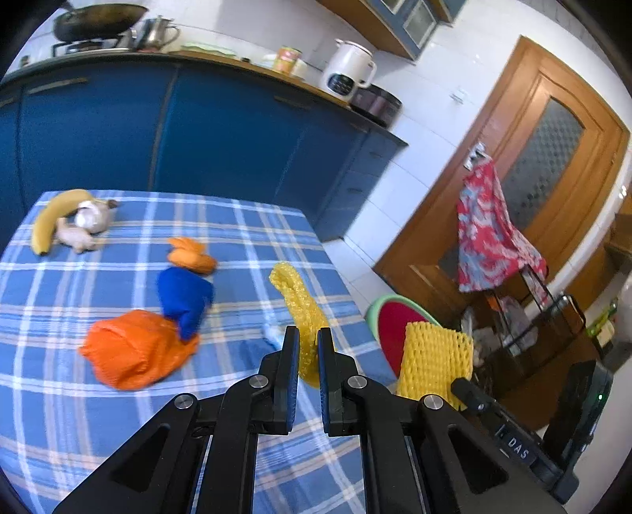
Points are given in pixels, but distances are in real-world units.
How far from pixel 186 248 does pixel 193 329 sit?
11.5 centimetres

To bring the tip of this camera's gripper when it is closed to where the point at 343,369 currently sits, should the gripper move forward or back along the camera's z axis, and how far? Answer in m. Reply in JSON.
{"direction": "back", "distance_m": 0.039}

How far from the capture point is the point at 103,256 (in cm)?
22.4

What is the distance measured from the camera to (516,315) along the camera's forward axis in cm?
73.5

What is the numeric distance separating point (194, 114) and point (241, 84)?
0.467 feet

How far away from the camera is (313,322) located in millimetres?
125

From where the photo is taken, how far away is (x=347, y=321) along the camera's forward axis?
335 mm

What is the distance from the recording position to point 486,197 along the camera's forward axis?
893mm

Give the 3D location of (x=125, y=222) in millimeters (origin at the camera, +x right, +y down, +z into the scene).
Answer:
(-269, -69, 274)

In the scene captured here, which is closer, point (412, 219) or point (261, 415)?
point (261, 415)

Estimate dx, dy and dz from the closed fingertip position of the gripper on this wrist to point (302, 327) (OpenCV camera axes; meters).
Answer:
(-0.004, -0.005, -0.007)

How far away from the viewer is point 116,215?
0.274 meters

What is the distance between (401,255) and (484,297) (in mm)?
603

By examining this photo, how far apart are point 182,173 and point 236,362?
562 mm

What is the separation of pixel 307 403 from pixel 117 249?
297 millimetres

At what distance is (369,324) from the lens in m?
0.369

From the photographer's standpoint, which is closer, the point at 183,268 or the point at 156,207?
the point at 183,268

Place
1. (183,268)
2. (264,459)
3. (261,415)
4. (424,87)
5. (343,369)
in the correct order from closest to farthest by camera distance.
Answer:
(261,415)
(343,369)
(264,459)
(183,268)
(424,87)

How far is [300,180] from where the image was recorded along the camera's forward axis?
0.929 meters

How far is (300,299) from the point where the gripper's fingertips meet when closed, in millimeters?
19

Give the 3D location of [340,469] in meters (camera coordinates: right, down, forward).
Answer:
(0.029, 0.194, 0.178)

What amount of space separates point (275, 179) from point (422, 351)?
0.790 m

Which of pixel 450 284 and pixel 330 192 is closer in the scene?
pixel 330 192

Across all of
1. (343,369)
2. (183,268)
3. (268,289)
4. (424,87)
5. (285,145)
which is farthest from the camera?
(424,87)

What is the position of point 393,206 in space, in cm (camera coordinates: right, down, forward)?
(50.0, -38.4, 138.2)

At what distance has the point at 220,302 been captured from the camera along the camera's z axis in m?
0.267

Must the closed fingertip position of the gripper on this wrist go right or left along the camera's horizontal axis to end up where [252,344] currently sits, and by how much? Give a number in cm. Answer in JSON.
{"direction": "left", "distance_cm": 6.2}
